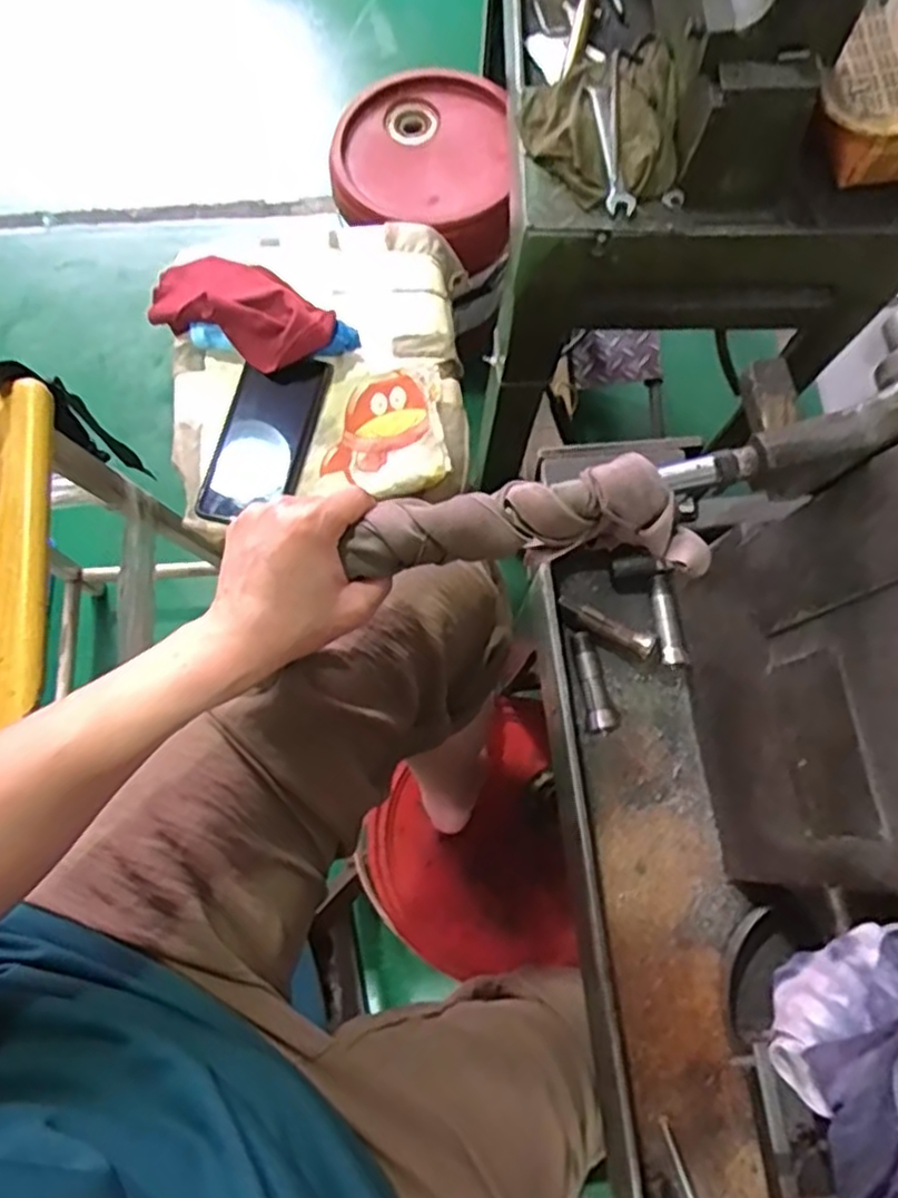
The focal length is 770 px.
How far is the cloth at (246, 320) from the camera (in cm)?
68.5
